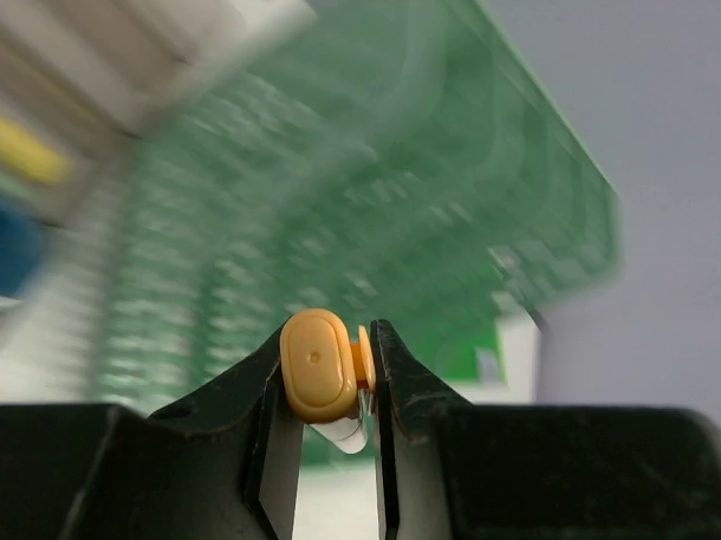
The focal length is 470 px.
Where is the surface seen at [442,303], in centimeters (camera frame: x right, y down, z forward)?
(7.1, 2.9, 40.3)

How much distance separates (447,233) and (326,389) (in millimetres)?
258

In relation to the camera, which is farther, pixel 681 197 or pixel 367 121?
pixel 681 197

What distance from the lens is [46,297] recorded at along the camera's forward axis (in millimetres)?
308

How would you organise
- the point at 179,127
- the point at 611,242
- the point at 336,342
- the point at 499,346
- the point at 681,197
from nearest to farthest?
1. the point at 336,342
2. the point at 179,127
3. the point at 611,242
4. the point at 681,197
5. the point at 499,346

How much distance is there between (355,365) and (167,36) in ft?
1.323

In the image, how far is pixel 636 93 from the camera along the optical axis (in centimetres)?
53.8

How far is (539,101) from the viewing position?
29.4 centimetres

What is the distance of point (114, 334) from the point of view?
0.334m

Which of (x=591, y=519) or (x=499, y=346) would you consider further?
(x=499, y=346)

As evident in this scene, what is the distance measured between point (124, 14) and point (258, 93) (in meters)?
0.155

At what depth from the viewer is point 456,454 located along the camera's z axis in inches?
1.47

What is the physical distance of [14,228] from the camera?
242 millimetres

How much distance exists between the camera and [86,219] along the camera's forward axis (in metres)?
0.334

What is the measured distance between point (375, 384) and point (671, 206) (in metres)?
0.730

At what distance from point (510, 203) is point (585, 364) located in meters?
0.780

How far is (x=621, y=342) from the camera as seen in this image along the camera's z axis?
3.088 ft

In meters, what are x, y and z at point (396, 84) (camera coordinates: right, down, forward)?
(0.021, -0.110, 0.275)

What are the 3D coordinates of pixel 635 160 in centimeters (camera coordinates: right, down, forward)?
(36.6, -14.6, 61.6)

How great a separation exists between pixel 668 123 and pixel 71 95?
0.626 meters

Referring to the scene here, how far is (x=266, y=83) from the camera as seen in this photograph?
287mm

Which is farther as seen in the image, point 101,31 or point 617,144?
point 617,144

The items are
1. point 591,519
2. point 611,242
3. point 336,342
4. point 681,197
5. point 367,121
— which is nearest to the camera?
point 591,519
